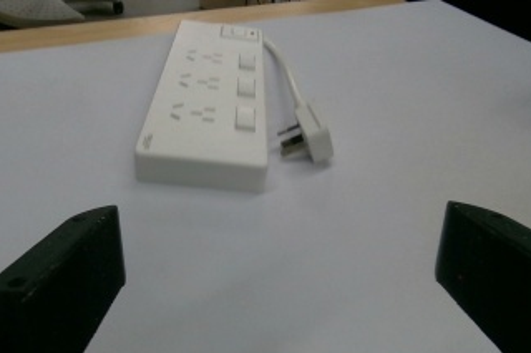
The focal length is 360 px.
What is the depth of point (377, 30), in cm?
48.0
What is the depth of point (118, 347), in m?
0.168
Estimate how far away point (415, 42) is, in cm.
46.9
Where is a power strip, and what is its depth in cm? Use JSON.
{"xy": [201, 143], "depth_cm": 23.8}
